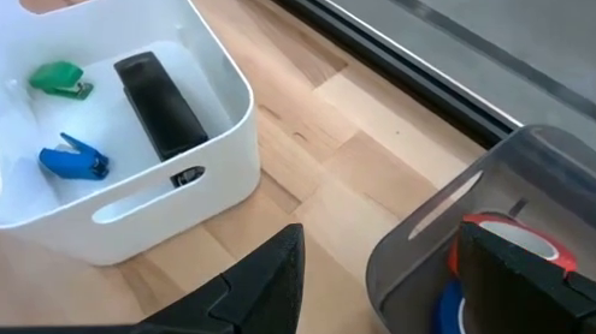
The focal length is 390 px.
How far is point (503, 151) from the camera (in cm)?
20.8
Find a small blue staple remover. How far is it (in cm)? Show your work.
Position in the image: (82, 163)
Opposite edges: (66, 178), (84, 143)
Apparent size = sqrt((84 - 66)^2 + (178 - 143)^2) = 39 px
Real size: about 2.6 cm
Depth = focal length * real size / apparent size = 390 * 2.6 / 39 = 26.0 cm
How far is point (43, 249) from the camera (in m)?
0.242
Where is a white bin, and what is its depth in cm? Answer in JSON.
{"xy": [90, 230], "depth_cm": 19.4}
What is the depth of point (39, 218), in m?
0.168
